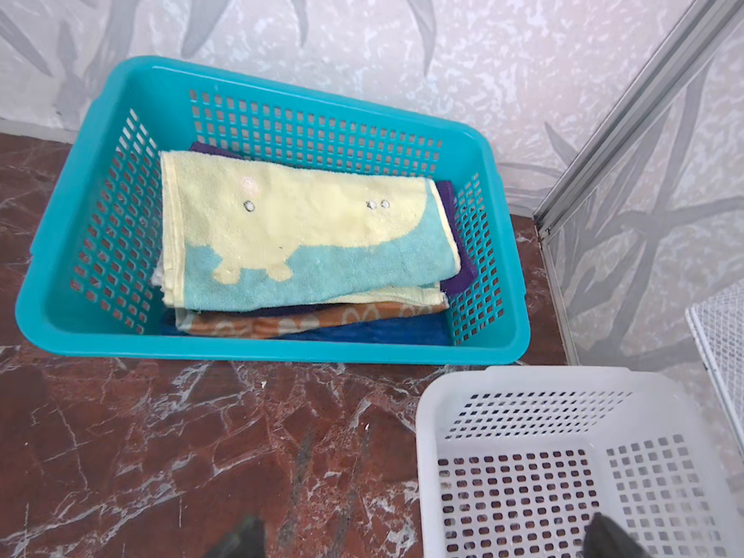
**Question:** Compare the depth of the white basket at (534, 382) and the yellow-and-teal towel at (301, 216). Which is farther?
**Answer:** The yellow-and-teal towel.

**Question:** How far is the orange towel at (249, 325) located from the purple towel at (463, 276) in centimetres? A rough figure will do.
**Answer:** Around 21 cm.

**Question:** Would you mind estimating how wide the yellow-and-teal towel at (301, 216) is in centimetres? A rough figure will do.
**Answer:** Around 13 cm.

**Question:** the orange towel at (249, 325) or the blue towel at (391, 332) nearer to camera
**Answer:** The orange towel.

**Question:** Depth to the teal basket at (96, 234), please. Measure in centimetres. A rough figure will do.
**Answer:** Around 27 cm.

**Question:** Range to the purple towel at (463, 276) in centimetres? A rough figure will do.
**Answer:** Around 38 cm.

